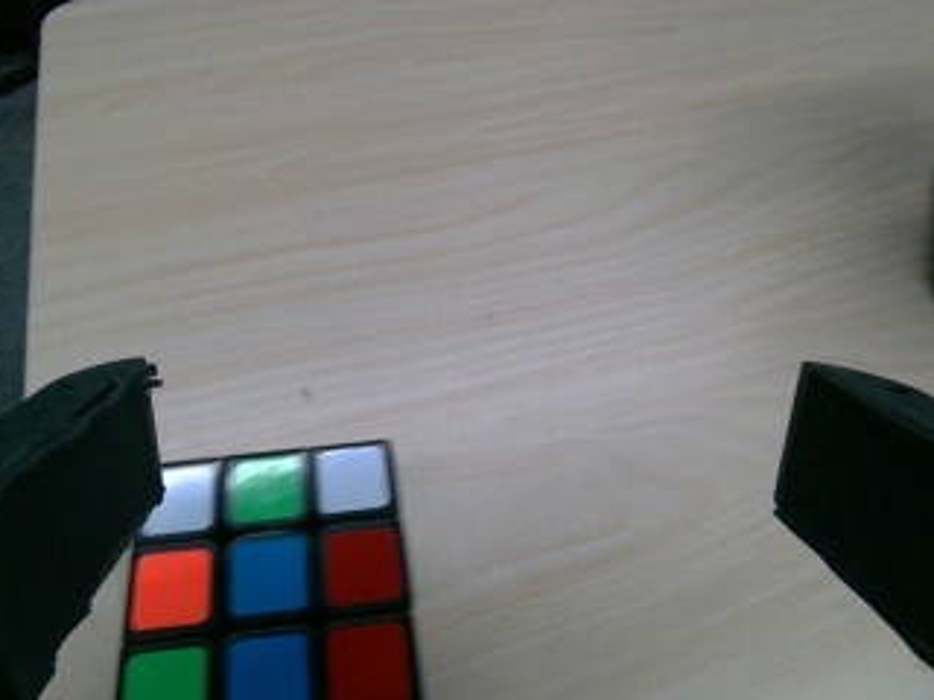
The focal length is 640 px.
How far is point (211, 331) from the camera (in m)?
0.23
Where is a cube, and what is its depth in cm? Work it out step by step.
Location: (269, 576)
Opposite edges: (132, 570), (407, 570)
Size in pixels = 407 - 132 = 275 px
Physical size: about 5.5 cm
Depth = focal length * physical size / size in pixels = 640 * 5.5 / 275 = 12.8 cm
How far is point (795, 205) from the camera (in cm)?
27.8
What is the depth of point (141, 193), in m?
0.27
